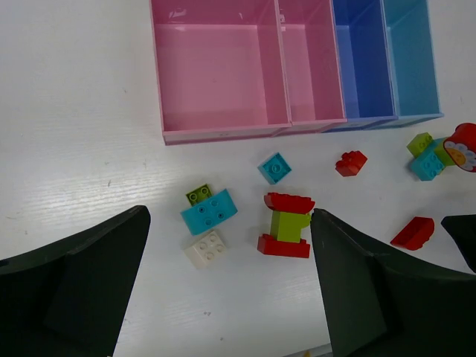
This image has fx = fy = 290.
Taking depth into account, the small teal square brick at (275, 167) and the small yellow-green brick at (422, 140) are 0.242 m apart.
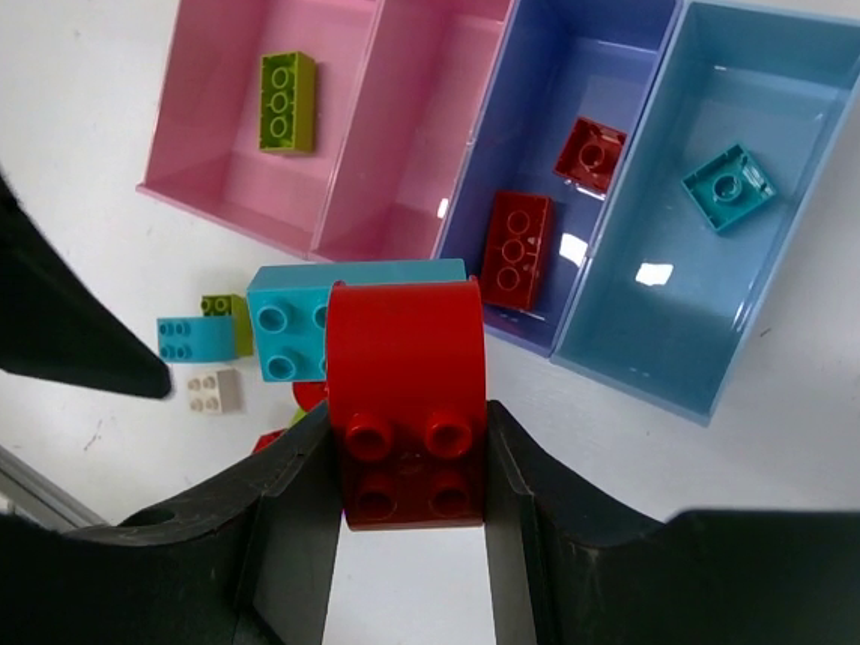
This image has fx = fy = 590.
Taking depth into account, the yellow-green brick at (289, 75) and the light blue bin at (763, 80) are 0.281 m apart.
